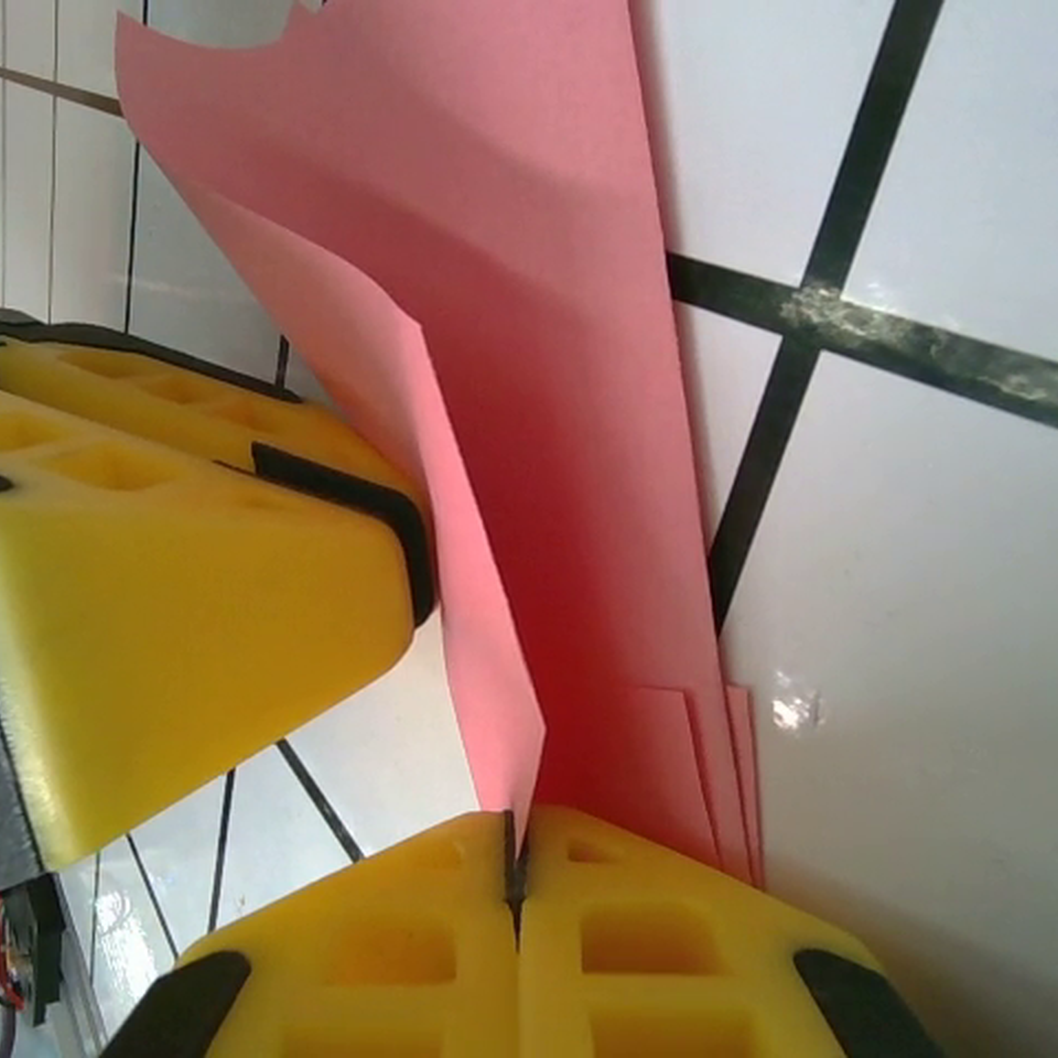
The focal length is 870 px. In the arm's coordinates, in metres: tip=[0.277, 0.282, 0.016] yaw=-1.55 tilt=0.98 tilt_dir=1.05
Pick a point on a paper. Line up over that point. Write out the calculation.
Paper: pixel (435, 164)
Spot straight below the gripper: (577, 841)
Error right in the picture ~ -0.011 m
Error up in the picture ~ 0.077 m
Picture right, in the arm's axes = (cos(yaw), sin(yaw)) = (cos(-1.55), sin(-1.55)) = (0.021, -1.000)
Picture up, in the arm's axes = (-sin(yaw), cos(yaw)) = (1.000, 0.021)
Move = error right * picture right + error up * picture up = -0.011 * (0.021, -1.000) + 0.077 * (1.000, 0.021) = (0.077, 0.013) m
Goal = tip + move = (0.277, 0.282) + (0.077, 0.013) = (0.354, 0.295) m
Distance to move = sqrt(0.077**2 + 0.013**2) = 0.078 m
Lined up already (within 0.02 m)? 0.078 >= 0.02, so no
